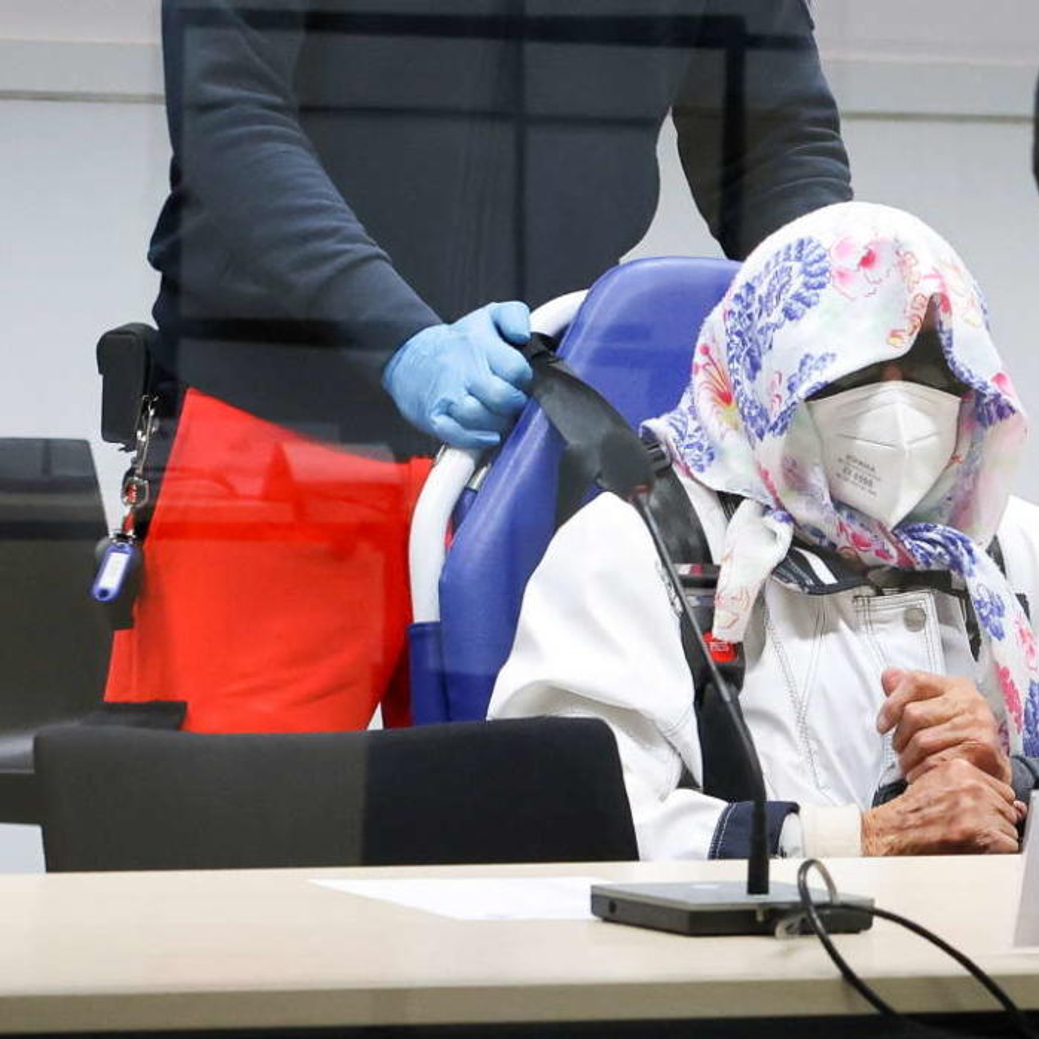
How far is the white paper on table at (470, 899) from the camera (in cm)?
515.5
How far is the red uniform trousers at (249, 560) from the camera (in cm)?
594.0
